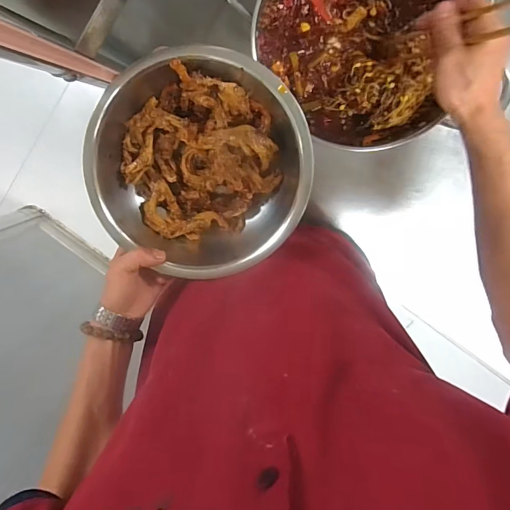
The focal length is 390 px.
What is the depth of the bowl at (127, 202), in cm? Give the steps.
Opposite edges: (198, 44), (198, 279)
Physical size ≈ 28.4 cm
Size in pixels = 279 - 44 = 235 px
Distance from the camera = focal length · physical size / size in pixels = 390 · 28.4 / 235 = 47.1 cm
